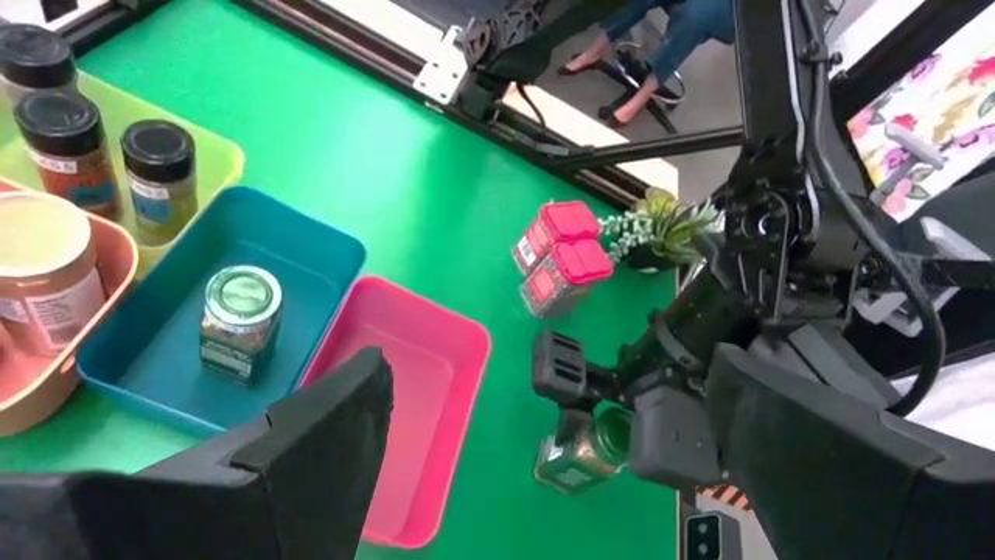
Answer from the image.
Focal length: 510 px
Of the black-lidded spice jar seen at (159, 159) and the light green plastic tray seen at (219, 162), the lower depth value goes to the black-lidded spice jar.
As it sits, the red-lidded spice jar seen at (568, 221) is 8.1 cm tall.
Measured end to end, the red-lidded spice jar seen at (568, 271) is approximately 10.3 cm.
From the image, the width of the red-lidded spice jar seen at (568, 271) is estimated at 5.9 cm.
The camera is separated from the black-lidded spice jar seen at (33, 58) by 34.8 cm.
